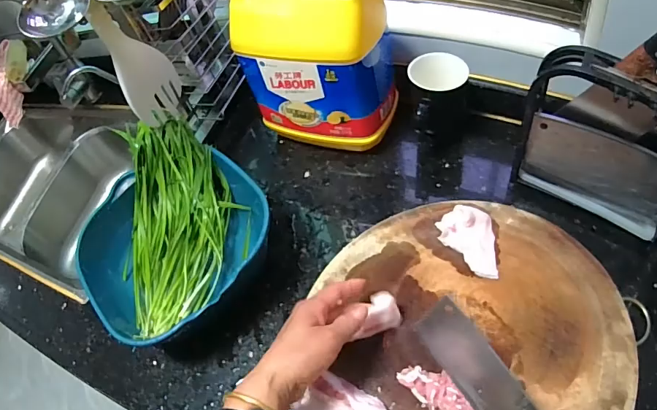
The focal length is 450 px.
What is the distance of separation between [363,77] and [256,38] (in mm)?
143

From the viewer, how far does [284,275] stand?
58.2cm

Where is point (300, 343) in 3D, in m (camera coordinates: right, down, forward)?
(-0.023, 0.110, 0.348)

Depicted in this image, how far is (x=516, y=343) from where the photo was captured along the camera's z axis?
429 mm

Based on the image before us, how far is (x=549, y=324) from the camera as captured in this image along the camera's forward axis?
1.418 ft

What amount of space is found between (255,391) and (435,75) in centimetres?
43.5

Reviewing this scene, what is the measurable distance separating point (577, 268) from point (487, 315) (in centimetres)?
12.5

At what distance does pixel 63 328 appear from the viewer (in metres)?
0.600

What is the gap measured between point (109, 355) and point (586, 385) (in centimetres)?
60.8

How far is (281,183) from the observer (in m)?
0.657

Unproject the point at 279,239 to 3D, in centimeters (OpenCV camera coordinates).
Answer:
(-6.8, 4.8, 62.0)

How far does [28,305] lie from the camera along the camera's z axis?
2.092 ft

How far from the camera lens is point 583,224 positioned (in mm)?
525

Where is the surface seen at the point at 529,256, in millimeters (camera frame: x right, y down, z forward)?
(230, 53, 478)

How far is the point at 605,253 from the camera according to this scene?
0.520 metres

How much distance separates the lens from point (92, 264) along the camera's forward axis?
0.568 m

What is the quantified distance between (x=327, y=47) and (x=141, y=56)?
9.41 inches
